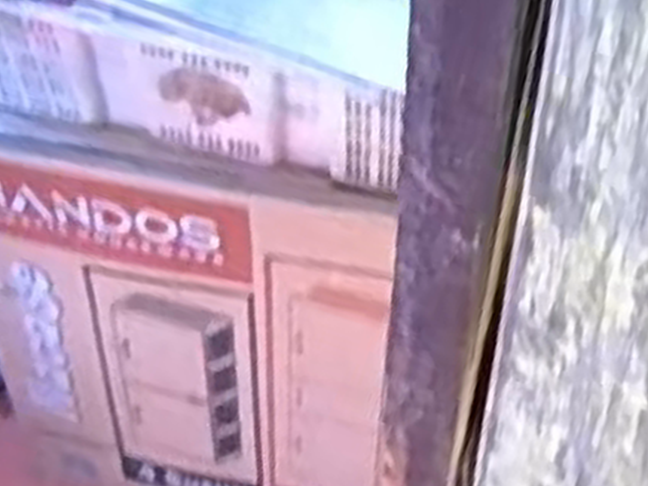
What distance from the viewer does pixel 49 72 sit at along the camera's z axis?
3.233 feet

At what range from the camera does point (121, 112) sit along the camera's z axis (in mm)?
1016

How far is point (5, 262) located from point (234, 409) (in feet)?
0.874

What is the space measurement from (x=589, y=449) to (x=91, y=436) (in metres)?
1.074

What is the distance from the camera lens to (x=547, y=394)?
261 millimetres

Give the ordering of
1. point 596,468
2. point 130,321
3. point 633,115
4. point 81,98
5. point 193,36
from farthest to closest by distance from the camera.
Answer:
point 130,321, point 81,98, point 193,36, point 596,468, point 633,115

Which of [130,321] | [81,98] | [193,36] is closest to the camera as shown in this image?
[193,36]

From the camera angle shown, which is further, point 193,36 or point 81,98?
point 81,98

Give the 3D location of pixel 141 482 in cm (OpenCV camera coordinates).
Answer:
(-20.1, 26.4, 132.4)

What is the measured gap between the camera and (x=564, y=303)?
0.779ft

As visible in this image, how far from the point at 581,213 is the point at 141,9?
721mm

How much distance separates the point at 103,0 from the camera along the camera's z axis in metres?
0.916

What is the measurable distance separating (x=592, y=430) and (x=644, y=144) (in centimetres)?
8.6

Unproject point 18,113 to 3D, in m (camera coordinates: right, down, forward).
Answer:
(-0.273, -0.116, 1.053)

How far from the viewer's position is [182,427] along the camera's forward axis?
124.2 cm

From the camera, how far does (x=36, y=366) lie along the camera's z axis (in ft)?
4.012

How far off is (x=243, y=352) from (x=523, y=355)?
873mm

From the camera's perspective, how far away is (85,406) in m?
1.253

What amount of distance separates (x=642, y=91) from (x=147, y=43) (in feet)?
2.459

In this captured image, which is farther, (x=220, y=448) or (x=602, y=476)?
(x=220, y=448)

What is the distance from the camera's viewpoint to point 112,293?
1105mm

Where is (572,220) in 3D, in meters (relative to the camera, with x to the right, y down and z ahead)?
(0.047, -0.004, 0.221)
